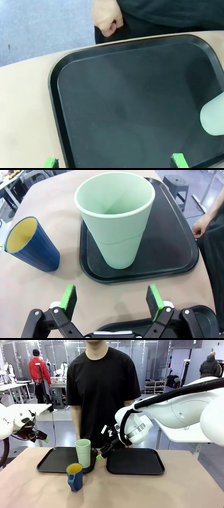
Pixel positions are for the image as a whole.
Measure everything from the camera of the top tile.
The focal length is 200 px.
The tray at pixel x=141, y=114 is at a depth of 33.6 centimeters.
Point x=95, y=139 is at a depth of 31.1 centimeters.
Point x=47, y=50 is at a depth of 134.0 centimeters.
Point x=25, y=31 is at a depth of 137.2 centimeters.
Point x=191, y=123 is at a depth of 34.2 centimeters.
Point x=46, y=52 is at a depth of 133.3 centimeters.
